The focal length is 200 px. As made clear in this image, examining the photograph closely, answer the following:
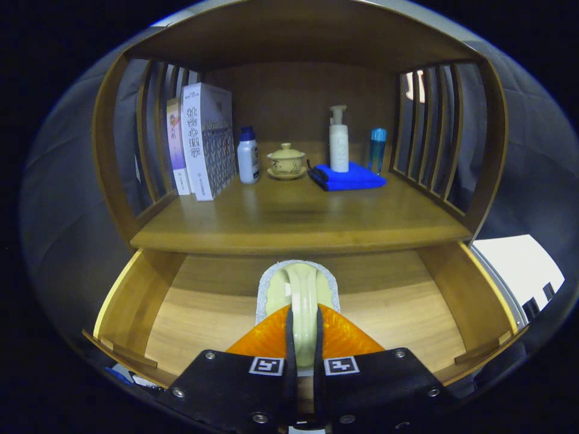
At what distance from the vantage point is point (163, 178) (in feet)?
1.059

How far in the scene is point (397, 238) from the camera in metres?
0.225

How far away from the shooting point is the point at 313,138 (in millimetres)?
472

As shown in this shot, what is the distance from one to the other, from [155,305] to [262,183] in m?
0.344

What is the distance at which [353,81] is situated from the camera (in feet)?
1.230

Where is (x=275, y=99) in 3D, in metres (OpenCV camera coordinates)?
(-0.042, -0.341, 0.414)

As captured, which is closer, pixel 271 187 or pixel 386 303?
pixel 386 303

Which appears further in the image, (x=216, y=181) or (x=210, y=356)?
(x=216, y=181)

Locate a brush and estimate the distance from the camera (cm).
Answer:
[298,289], 14.7 cm

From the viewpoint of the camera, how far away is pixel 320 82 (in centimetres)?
38.5

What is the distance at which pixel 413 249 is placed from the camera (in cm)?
35.4

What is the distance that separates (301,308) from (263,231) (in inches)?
5.50

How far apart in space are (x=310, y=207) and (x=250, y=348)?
0.251m

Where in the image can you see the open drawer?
(136, 301)

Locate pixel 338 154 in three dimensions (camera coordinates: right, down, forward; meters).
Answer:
(0.106, -0.161, 0.413)

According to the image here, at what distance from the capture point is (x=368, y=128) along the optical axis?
450 millimetres

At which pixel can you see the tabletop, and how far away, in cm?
[298,223], 26.5 cm

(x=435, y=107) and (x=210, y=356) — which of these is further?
(x=435, y=107)

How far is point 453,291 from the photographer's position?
0.211m

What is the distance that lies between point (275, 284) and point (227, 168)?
0.335 meters
